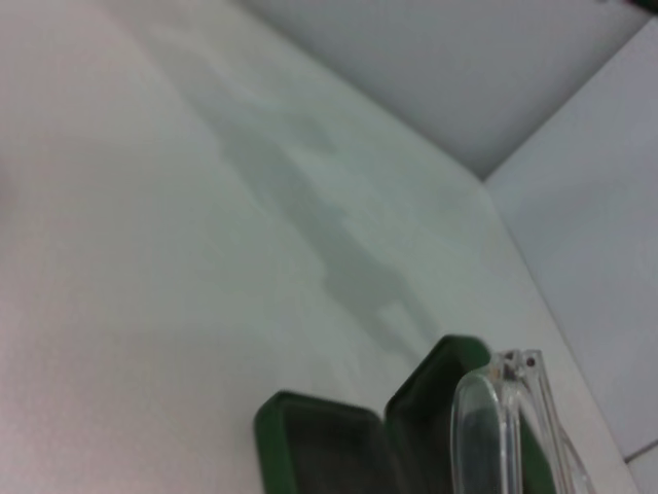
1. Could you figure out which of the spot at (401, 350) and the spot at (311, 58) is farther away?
the spot at (311, 58)
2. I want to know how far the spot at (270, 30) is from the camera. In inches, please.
about 26.2 in
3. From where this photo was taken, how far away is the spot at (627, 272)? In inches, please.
about 22.4 in
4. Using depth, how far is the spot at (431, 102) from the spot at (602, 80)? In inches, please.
about 7.3 in
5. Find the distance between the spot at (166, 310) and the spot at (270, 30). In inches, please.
about 17.9 in
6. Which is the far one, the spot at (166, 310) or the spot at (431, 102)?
the spot at (431, 102)
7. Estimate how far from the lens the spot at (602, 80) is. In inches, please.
about 27.0 in
